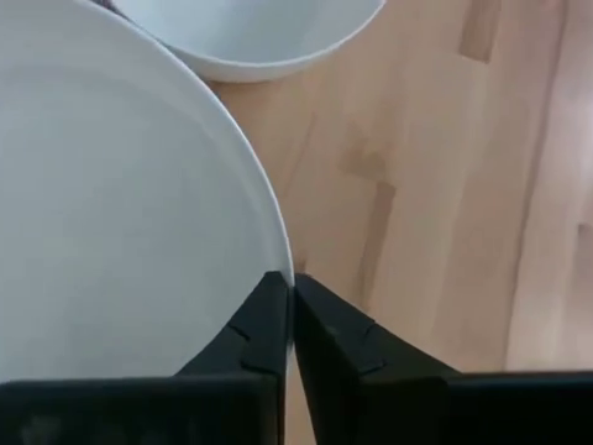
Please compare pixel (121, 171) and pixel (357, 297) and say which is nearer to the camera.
Pixel (121, 171).
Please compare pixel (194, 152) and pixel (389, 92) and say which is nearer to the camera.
Pixel (194, 152).
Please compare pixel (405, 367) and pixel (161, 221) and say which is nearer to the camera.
Pixel (405, 367).
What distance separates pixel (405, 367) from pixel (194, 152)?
Roughly 8.5 cm.
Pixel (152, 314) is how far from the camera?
Roughly 12.9 cm.
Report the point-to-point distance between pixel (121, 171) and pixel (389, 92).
Roughly 18.5 cm.
